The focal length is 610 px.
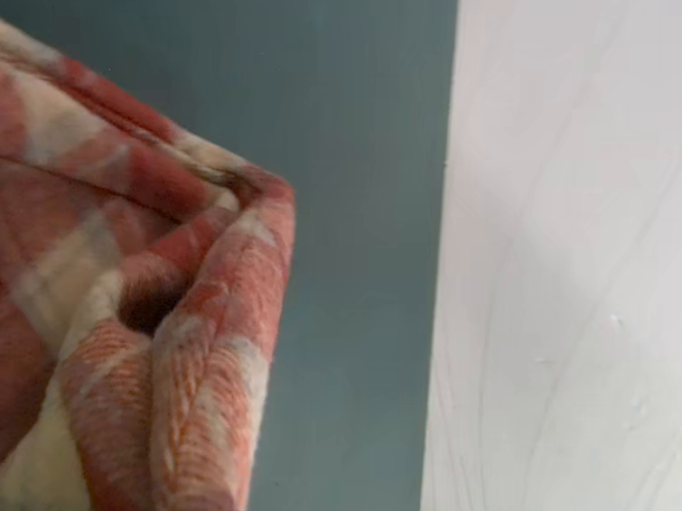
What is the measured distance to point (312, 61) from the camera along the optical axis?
14.46 inches

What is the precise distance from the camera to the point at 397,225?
0.53m

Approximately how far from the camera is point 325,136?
1.292 feet

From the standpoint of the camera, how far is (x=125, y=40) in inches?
8.85

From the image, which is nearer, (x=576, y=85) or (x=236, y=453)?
(x=236, y=453)

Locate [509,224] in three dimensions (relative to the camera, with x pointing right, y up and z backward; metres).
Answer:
(0.157, 0.031, -0.664)

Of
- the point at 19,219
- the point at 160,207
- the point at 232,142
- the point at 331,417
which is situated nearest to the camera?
the point at 19,219

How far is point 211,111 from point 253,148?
0.132 ft

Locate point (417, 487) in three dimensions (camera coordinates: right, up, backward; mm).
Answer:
(69, -222, -676)

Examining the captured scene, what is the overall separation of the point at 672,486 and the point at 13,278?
0.64 m

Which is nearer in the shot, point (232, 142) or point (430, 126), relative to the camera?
point (232, 142)

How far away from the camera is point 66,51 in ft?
0.66

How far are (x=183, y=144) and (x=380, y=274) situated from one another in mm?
305

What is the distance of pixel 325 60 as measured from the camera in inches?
15.04

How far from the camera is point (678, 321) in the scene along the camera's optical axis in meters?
0.63

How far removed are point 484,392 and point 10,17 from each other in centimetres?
60.1

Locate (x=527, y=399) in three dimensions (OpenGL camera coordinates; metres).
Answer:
(0.173, -0.132, -0.674)

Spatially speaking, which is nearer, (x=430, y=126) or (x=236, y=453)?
(x=236, y=453)

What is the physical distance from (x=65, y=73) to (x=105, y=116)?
0.064 ft

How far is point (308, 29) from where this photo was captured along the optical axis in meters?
0.36

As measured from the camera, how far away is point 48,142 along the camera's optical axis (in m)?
0.17

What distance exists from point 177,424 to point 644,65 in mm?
625

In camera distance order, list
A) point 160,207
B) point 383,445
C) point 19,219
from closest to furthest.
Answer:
point 19,219
point 160,207
point 383,445
